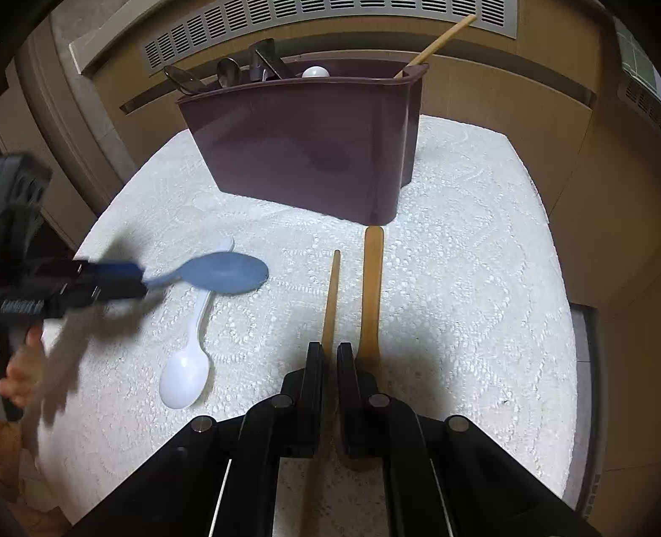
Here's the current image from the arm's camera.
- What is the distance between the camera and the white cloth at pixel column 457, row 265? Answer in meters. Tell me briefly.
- Roughly 0.155 m.
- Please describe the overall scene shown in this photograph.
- A black gripper reaches over a table covered with a white, lace-patterned cloth, on which several utensils are lying. A dark purple container holding further utensils stands at the far side of the table. Another robotic arm is partly visible at the left, and brown panelling forms the background.
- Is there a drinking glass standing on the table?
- No, there is no drinking glass on the table.
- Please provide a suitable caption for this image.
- A robotic gripper works among utensils on a table covered with a white cloth.
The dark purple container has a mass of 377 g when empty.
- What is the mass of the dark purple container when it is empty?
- 377 g
